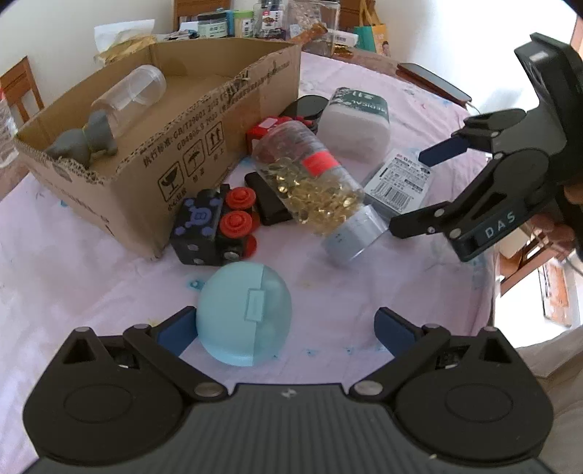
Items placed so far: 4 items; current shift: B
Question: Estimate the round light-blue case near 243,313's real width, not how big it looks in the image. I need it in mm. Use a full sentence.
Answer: From the image, the width of the round light-blue case near 243,313 is estimated at 47 millimeters.

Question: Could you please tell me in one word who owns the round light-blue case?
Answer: Unknown

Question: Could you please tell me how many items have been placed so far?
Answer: 4 items

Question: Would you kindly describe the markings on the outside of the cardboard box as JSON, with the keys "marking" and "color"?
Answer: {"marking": "printed square symbols", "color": "black"}

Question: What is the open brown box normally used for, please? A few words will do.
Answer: Storing or shipping items

